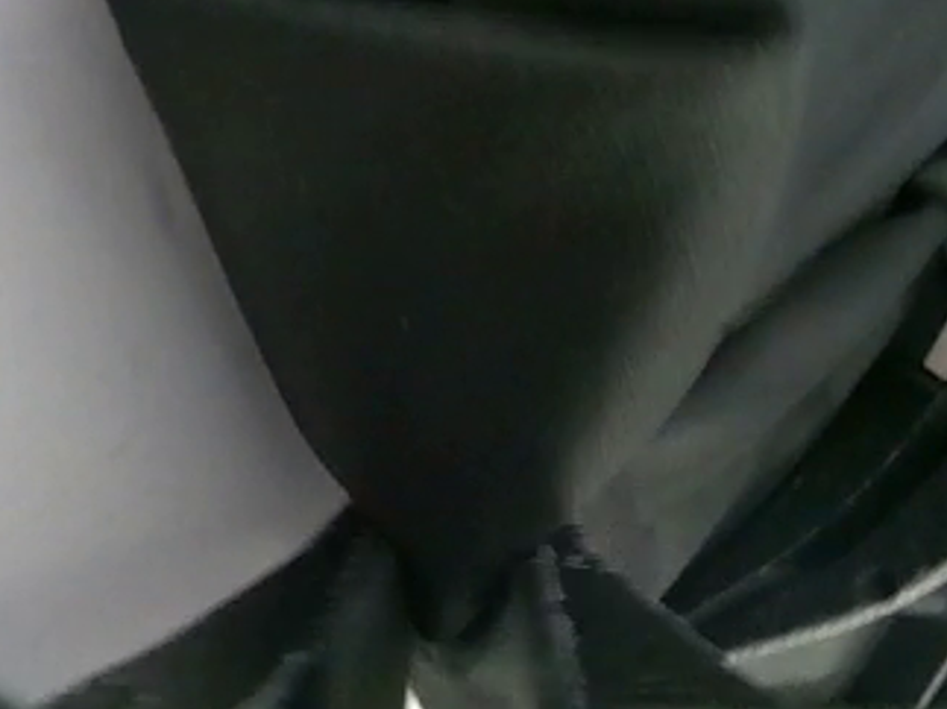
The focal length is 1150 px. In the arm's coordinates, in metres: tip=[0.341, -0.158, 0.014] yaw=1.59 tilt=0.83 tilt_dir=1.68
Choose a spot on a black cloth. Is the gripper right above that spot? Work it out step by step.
Black cloth: pixel (561, 30)
Where the gripper would land: (426, 460)
Error right in the picture ≈ -0.001 m
Error up in the picture ≈ 0.073 m
Picture right, in the arm's axes = (cos(yaw), sin(yaw)) = (cos(1.59), sin(1.59)) = (-0.019, 1.000)
Picture up, in the arm's axes = (-sin(yaw), cos(yaw)) = (-1.000, -0.019)
Move = error right × picture right + error up × picture up = -0.001 × (-0.019, 1.000) + 0.073 × (-1.000, -0.019) = (-0.073, -0.002) m
Target = tip + move = (0.341, -0.158) + (-0.073, -0.002) = (0.268, -0.160) m
Distance to move = √((-0.073)² + (-0.002)²) = 0.073 m
Lined up (within 0.02 m)? 0.073 ≥ 0.02, so no
